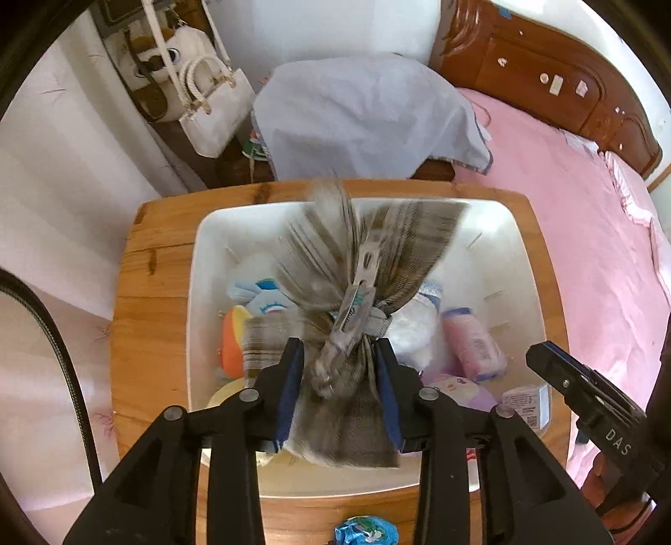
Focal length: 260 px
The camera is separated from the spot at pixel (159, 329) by 26.8 centimetres.
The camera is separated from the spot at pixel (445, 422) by 6.2 centimetres.
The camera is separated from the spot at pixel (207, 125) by 31.9 centimetres.
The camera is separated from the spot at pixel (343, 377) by 11.7 centimetres.
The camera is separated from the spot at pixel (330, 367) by 11.7 centimetres.
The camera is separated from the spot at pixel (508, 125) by 45.7 centimetres.
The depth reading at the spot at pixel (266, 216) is 21.8 centimetres.
